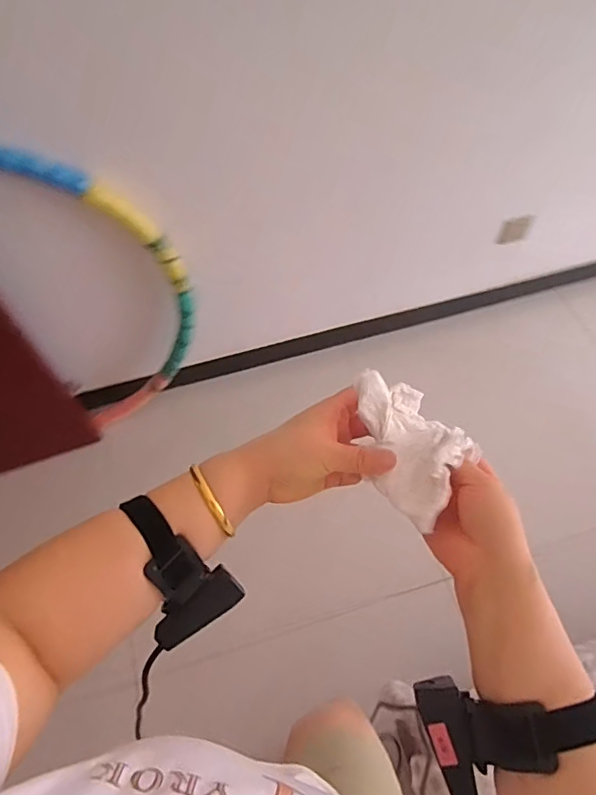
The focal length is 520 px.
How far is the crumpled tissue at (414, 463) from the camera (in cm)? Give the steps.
Edges: (366, 370), (429, 533)
True span ≈ 13.8 cm
Span in pixels = √((429 − 366)² + (533 − 370)²) = 175 px
Distance from the camera = focal length × true span / span in pixels = 520 × 13.8 / 175 = 41.0 cm
